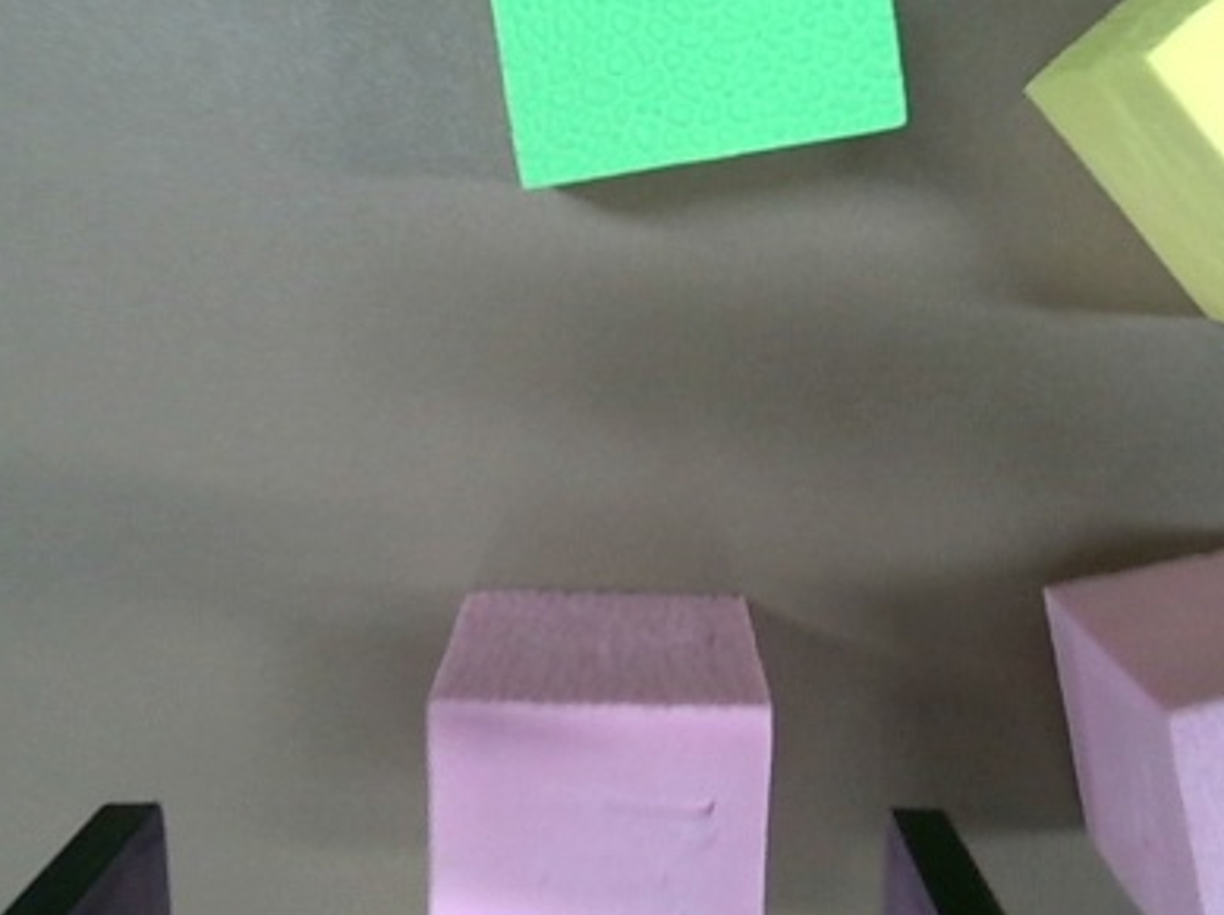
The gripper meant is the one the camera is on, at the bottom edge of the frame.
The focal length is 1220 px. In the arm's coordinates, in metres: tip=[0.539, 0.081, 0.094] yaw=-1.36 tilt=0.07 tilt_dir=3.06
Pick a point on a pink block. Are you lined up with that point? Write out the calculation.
Pink block: pixel (599, 815)
Spot straight below the gripper: (546, 741)
Offset right in the image ≈ 0.009 m
Offset up in the image ≈ -0.014 m
Image right, in the arm's axes = (cos(yaw), sin(yaw)) = (cos(-1.36), sin(-1.36)) = (0.209, -0.978)
Image up, in the arm's axes = (-sin(yaw), cos(yaw)) = (0.978, 0.209)
Move = offset right * image right + offset up * image up = 0.009 * (0.209, -0.978) + (-0.014) * (0.978, 0.209) = (-0.012, -0.012) m
Target = tip + move = (0.539, 0.081) + (-0.012, -0.012) = (0.527, 0.069) m
Distance to move = sqrt((-0.012)^2 + (-0.012)^2) = 0.017 m
Lined up (within 0.02 m)? 0.017 < 0.02, so yes
